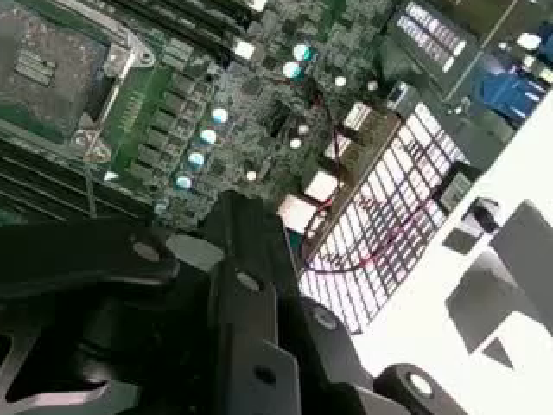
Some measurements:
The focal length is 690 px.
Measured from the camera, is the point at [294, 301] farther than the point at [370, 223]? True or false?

false

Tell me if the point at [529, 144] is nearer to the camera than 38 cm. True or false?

true

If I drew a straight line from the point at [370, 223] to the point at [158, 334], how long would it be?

21.0 cm

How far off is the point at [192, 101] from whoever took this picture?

34.9 cm

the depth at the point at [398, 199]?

29.0 cm

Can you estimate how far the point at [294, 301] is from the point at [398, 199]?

17.3 cm

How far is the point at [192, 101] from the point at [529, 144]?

18.4 cm

